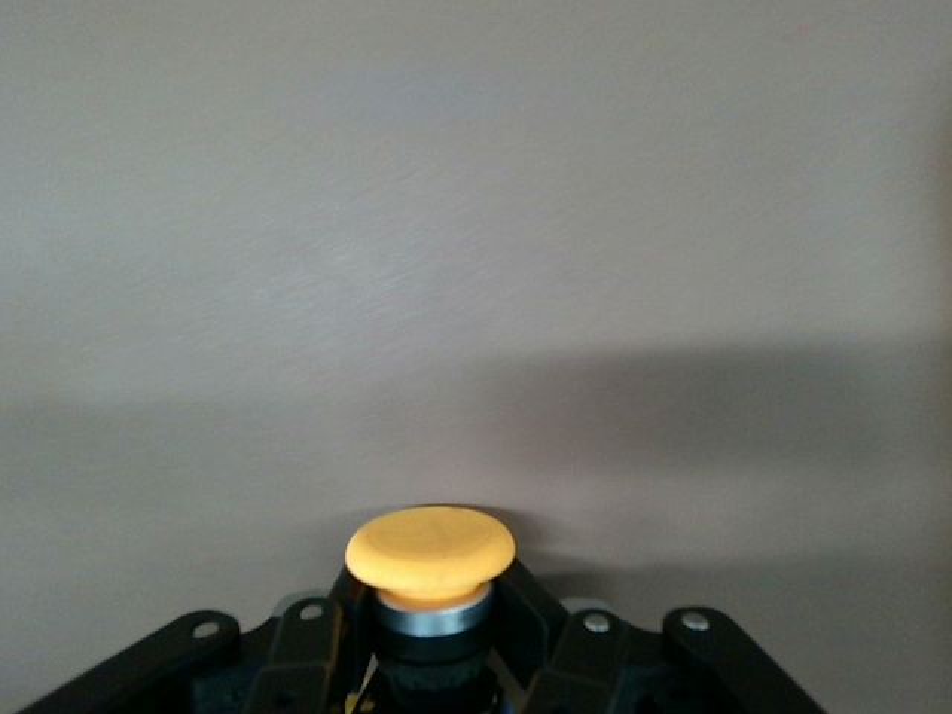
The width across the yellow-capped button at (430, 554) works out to 4 cm.
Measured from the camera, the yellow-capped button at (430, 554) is 13 cm away.
